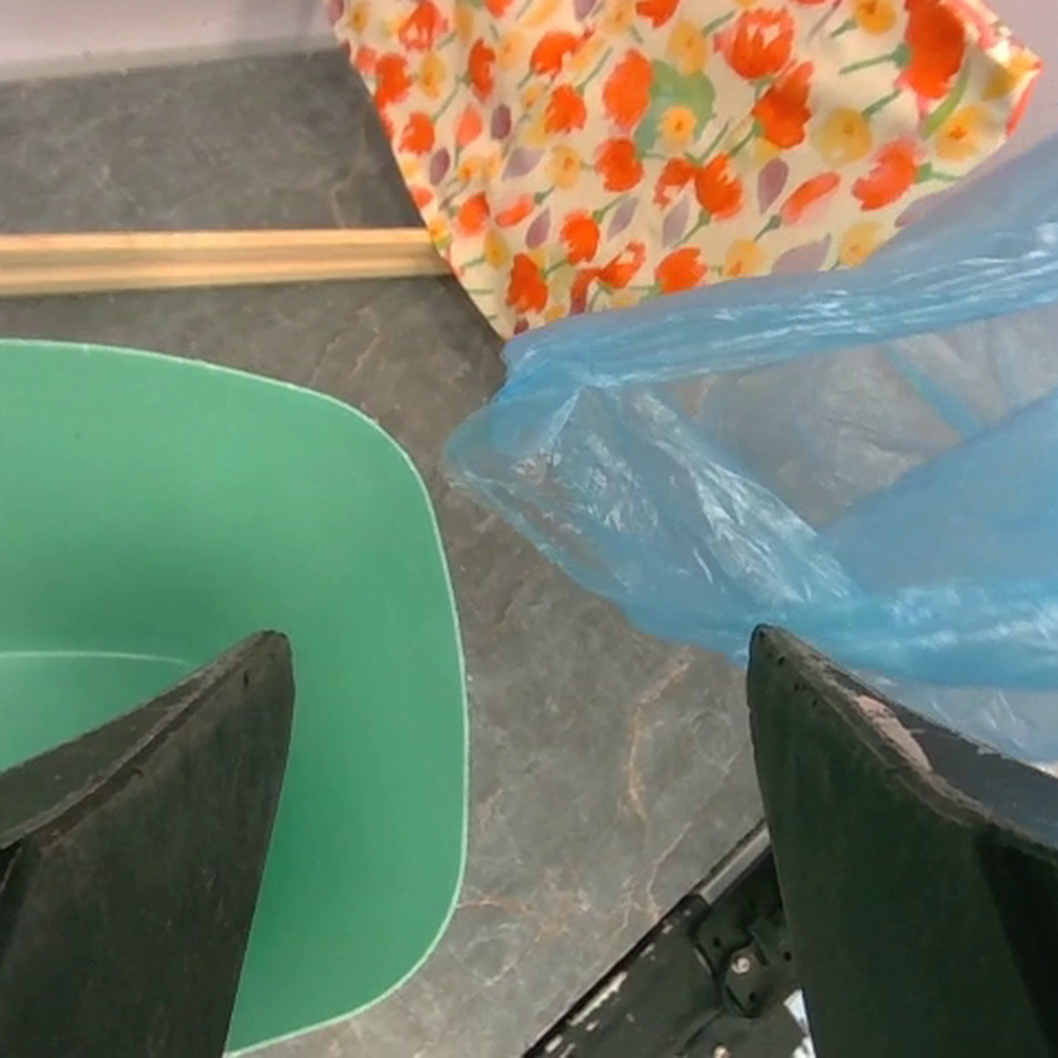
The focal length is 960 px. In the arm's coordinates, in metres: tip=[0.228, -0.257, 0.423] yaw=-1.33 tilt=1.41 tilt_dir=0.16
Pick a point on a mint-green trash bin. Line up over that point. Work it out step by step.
Mint-green trash bin: pixel (3, 523)
Spot straight below the gripper: (161, 936)
Error right in the picture ≈ -0.105 m
Error up in the picture ≈ 0.140 m
Picture right, in the arm's axes = (cos(yaw), sin(yaw)) = (cos(-1.33), sin(-1.33)) = (0.238, -0.971)
Picture up, in the arm's axes = (-sin(yaw), cos(yaw)) = (0.971, 0.238)
Move = error right × picture right + error up × picture up = -0.105 × (0.238, -0.971) + 0.140 × (0.971, 0.238) = (0.111, 0.135) m
Target = tip + move = (0.228, -0.257) + (0.111, 0.135) = (0.339, -0.122) m
Distance to move = √(0.111² + 0.135²) = 0.175 m
Already lined up (within 0.02 m)? 0.175 ≥ 0.02, so no
